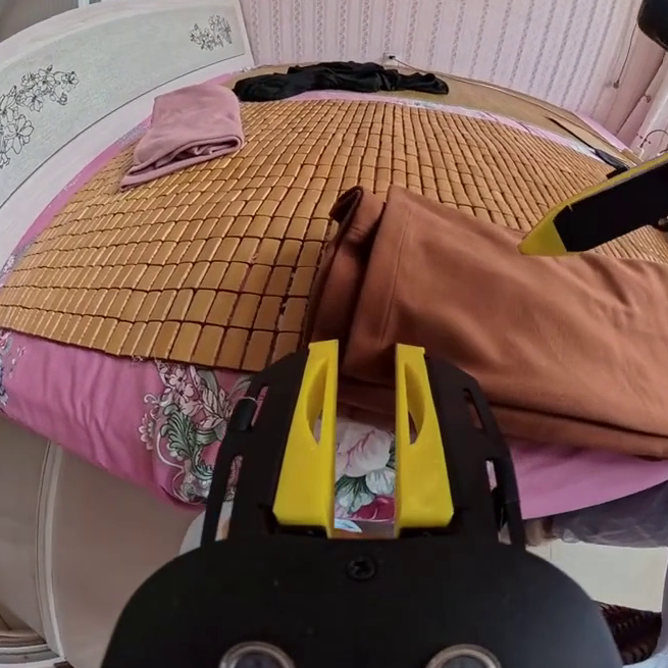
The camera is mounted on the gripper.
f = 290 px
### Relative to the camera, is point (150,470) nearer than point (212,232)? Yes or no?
Yes.

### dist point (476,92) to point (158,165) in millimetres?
~1321 mm

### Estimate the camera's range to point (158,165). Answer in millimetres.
I'd say 452 mm.

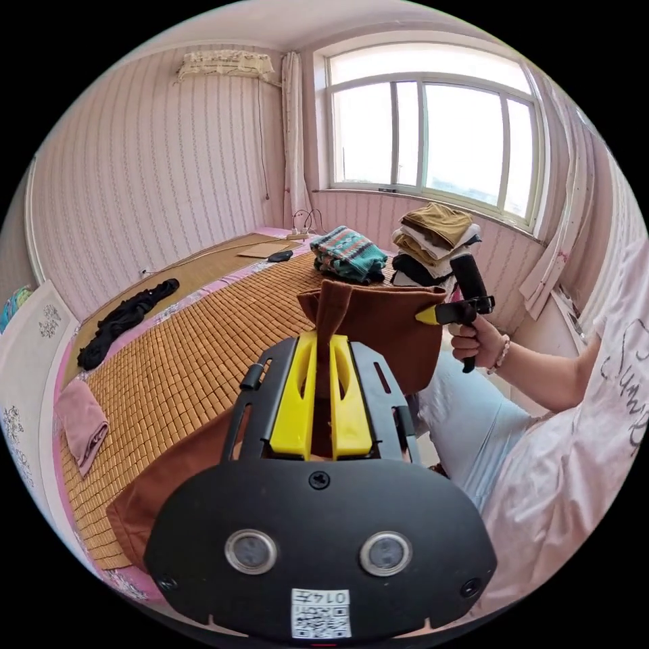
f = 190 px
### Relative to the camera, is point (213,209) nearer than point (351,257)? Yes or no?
No.

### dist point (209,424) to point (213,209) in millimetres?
~1957 mm

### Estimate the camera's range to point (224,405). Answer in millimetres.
I'd say 426 mm.

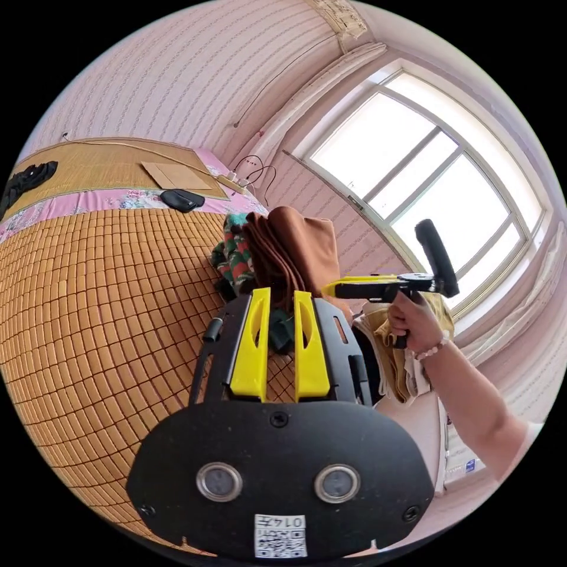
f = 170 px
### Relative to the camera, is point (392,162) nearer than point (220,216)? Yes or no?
No.

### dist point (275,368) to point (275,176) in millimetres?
~1639 mm

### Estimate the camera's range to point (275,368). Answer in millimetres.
I'd say 362 mm.

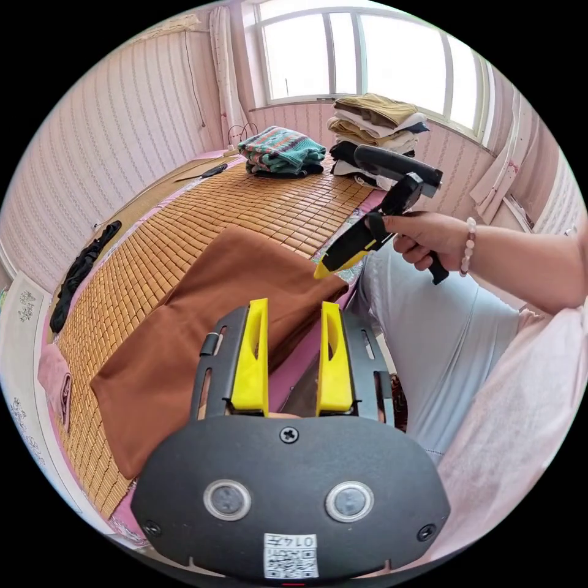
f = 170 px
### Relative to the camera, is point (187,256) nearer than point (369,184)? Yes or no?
Yes.

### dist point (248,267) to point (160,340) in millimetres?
~216 mm

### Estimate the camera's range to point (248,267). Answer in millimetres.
I'd say 305 mm.

